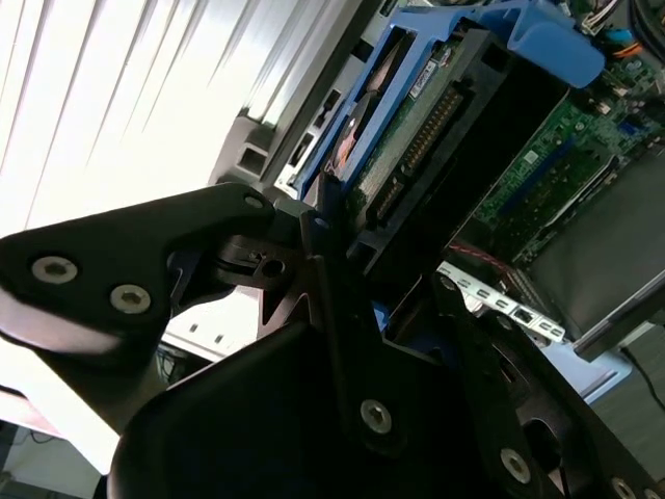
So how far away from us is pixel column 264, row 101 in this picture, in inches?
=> It's 17.0 in away.
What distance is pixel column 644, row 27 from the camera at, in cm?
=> Depth: 33.0 cm.
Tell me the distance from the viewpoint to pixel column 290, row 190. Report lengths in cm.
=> The depth is 30.3 cm.
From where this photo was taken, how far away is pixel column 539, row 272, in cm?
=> It's roughly 50.1 cm from the lens.
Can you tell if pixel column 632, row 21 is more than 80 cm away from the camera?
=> no
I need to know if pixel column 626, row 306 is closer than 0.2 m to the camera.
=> no
